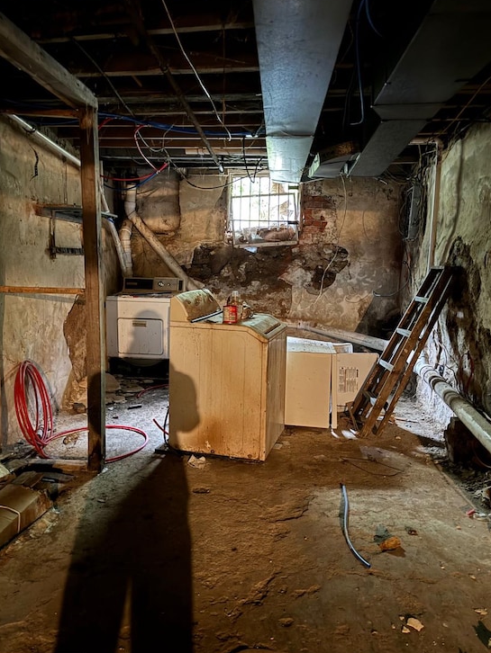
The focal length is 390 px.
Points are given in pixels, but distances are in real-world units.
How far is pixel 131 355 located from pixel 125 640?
3.52 m

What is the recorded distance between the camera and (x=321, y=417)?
3402 millimetres

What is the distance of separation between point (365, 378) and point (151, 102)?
9.86 feet

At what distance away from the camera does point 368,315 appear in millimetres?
5113

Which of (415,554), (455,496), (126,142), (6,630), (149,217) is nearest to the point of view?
(6,630)

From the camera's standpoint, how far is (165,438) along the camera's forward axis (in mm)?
3176

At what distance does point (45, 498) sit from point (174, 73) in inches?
104

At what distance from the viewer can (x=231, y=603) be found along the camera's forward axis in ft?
5.31

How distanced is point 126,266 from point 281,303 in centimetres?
210

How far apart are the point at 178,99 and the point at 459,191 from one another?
2378mm

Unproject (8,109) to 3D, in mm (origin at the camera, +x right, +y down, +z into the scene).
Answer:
(-1557, -1431, 2538)

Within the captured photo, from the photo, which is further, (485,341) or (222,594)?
(485,341)

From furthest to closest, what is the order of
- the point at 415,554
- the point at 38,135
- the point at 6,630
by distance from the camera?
the point at 38,135 → the point at 415,554 → the point at 6,630

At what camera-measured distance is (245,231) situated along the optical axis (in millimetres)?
5153

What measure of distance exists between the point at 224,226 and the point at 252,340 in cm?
292

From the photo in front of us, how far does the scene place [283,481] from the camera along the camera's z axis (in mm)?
2581

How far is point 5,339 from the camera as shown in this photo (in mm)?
2933

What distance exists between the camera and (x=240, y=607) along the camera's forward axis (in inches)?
63.0

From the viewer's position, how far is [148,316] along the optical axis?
4.64 meters

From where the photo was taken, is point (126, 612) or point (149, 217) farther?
point (149, 217)

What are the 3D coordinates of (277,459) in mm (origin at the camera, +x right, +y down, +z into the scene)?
(229, 960, 2894)

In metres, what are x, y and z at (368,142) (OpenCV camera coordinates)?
(0.88, -1.32, 2.77)

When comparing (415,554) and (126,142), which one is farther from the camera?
(126,142)
